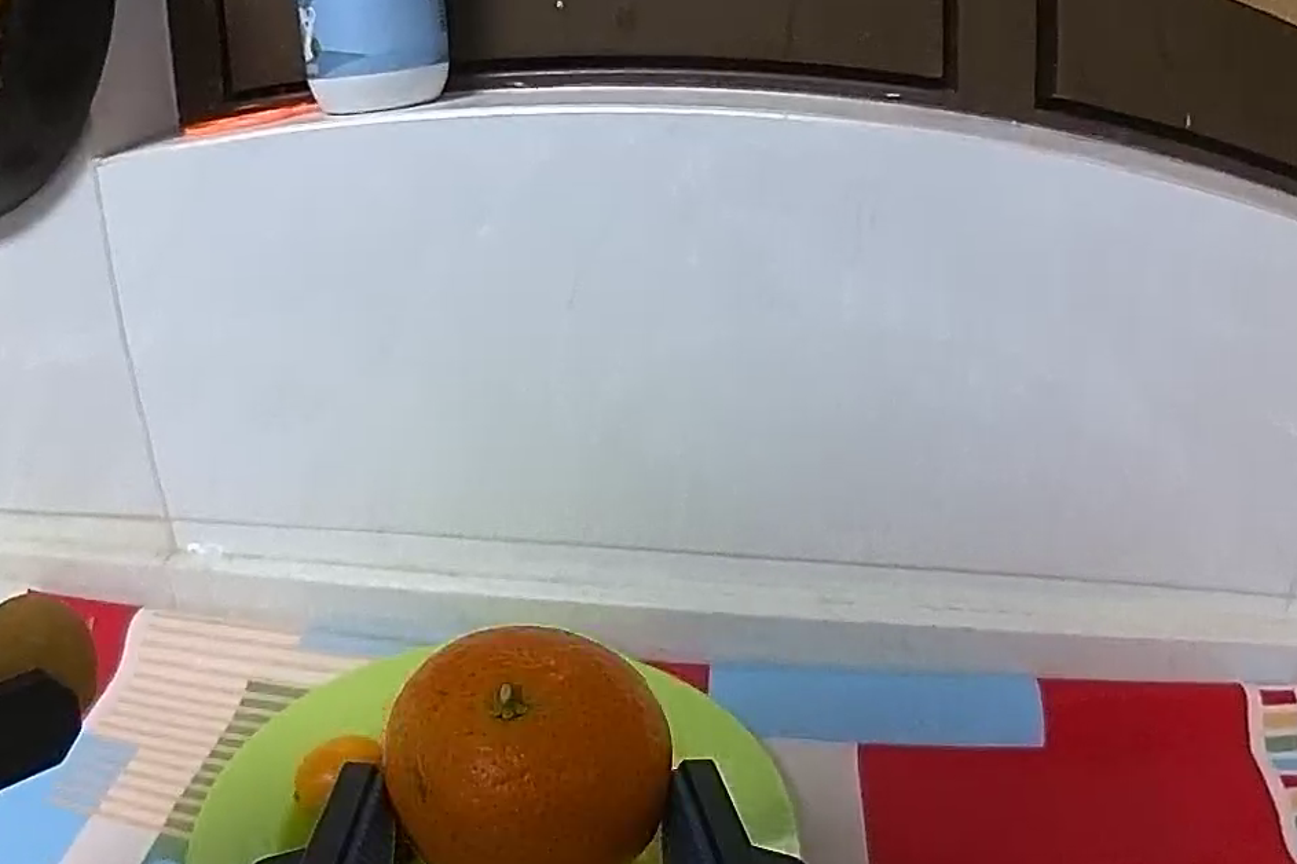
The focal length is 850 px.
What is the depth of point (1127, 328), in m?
0.267
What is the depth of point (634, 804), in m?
0.105
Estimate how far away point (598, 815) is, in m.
0.103
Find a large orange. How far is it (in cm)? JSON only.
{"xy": [526, 742], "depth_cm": 10.4}
